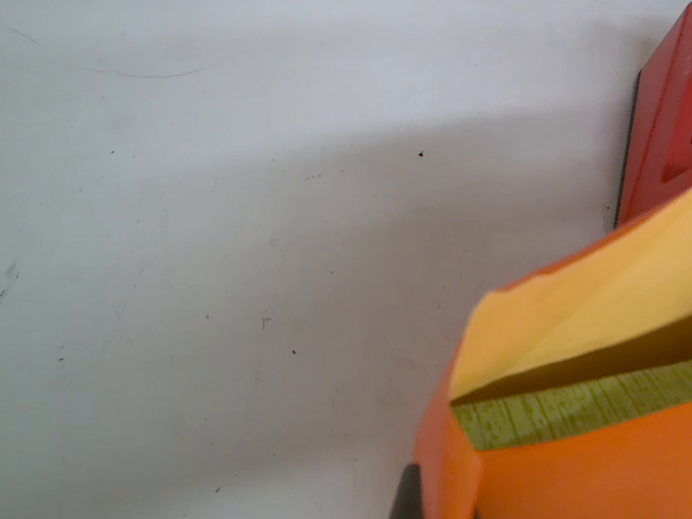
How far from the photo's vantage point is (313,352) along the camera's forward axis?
243 millimetres

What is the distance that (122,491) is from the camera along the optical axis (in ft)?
0.74

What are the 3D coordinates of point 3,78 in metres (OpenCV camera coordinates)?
(-0.203, -0.105, 0.317)

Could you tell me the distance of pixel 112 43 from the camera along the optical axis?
1.073ft

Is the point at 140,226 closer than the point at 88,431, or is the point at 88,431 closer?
the point at 88,431

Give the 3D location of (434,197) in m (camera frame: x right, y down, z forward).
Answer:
(0.057, -0.036, 0.273)

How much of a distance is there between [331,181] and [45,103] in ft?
0.58

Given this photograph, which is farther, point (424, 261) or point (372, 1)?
point (372, 1)

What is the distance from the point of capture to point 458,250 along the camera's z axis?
0.851 feet

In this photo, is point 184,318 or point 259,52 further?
point 259,52

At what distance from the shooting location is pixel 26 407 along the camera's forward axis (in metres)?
0.24

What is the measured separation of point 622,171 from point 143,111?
31.3 cm

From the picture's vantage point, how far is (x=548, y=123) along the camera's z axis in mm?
290

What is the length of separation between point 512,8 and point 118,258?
0.32 meters

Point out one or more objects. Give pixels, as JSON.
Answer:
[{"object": "gift box", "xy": [630, 390]}]

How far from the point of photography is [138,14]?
33.7 cm

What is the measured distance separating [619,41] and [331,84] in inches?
9.22

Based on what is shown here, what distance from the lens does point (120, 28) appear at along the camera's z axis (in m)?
0.33
